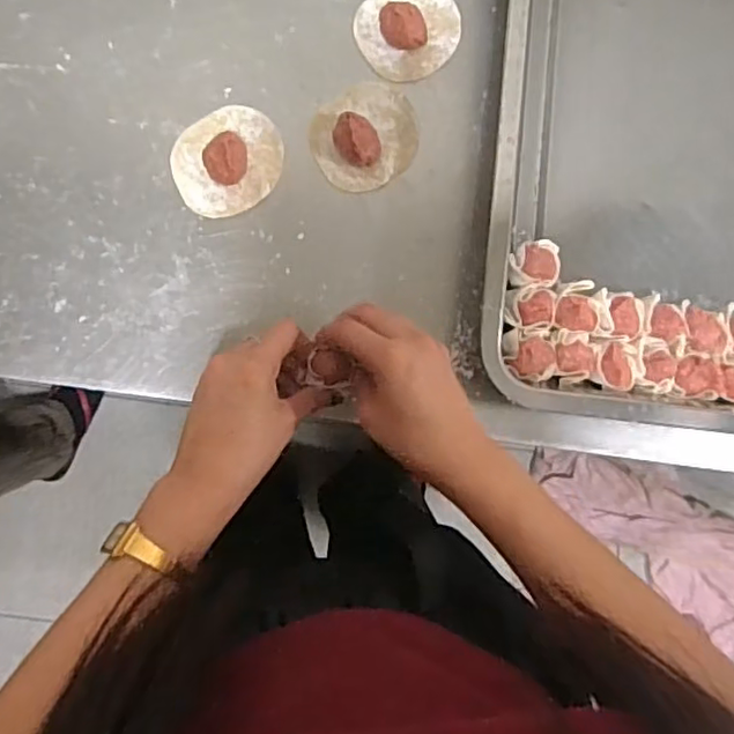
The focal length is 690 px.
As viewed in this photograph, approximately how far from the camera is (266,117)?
491 mm

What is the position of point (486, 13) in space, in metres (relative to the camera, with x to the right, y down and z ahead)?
(0.092, -0.281, 0.510)

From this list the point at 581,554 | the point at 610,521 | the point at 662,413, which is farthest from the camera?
the point at 610,521

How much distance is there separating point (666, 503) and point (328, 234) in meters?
0.975

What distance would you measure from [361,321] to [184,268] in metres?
0.148

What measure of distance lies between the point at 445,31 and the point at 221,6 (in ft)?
0.576

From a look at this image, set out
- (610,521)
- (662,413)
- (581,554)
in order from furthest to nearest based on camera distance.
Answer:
(610,521) → (662,413) → (581,554)

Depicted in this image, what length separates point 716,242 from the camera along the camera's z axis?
0.532 m

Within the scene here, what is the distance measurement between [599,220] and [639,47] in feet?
0.482

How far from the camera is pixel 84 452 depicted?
3.996 feet

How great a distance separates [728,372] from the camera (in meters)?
0.487

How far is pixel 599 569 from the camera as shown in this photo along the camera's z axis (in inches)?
15.20

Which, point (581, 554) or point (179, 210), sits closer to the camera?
point (581, 554)

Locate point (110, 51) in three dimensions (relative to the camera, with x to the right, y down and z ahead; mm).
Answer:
(-199, -245, 482)

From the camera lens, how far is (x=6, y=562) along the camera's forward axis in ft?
3.930

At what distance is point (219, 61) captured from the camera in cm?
48.9

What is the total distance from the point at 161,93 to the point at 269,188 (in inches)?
4.44

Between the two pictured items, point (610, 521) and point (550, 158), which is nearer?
point (550, 158)

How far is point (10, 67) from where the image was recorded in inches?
18.66

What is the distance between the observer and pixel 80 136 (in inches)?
18.77

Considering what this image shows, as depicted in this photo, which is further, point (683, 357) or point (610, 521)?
point (610, 521)

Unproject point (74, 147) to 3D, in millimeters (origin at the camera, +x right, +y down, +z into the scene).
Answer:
(-221, -167, 477)

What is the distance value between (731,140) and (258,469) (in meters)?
0.438
